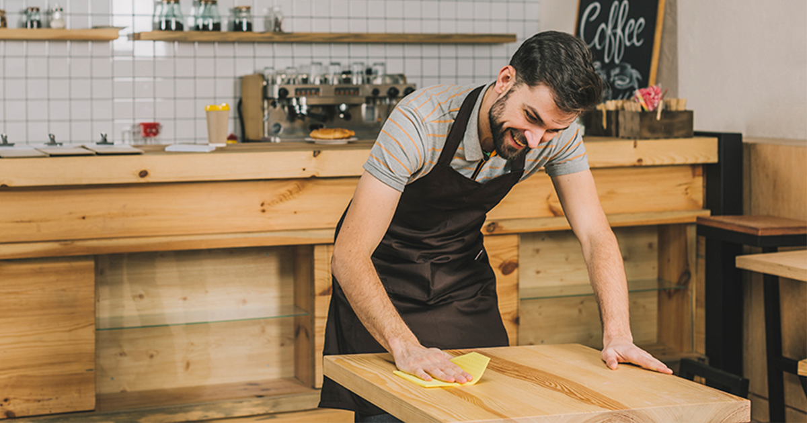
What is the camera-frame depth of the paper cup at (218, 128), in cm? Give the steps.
Edge pixels: (217, 110), (217, 146)
Physical size across the line of sight: about 13.2 cm
Size in the image = 146 - 110 = 36 px
Focal length: about 760 px
Depth = focal length * physical size / size in the image = 760 * 13.2 / 36 = 278.7 cm
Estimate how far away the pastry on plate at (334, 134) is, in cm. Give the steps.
Edge pixels: (309, 133), (355, 133)
Physical size across the line of sight: about 16.8 cm
Size in the image = 355 - 309 = 46 px
Depth = focal length * physical size / size in the image = 760 * 16.8 / 46 = 277.6 cm
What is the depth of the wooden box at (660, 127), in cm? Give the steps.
Edge pixels: (617, 125), (693, 124)
Physical size across the line of sight: about 29.0 cm
Size in the image = sqrt((693 - 617)^2 + (125 - 124)^2) = 76 px
Depth = focal length * physical size / size in the image = 760 * 29.0 / 76 = 290.0 cm
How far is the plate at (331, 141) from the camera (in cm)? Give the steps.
Edge pixels: (304, 141), (358, 140)
Physical size across the line of sight: about 19.7 cm
Size in the image = sqrt((358 - 304)^2 + (141 - 140)^2) = 54 px
Depth = focal length * physical size / size in the image = 760 * 19.7 / 54 = 277.3 cm
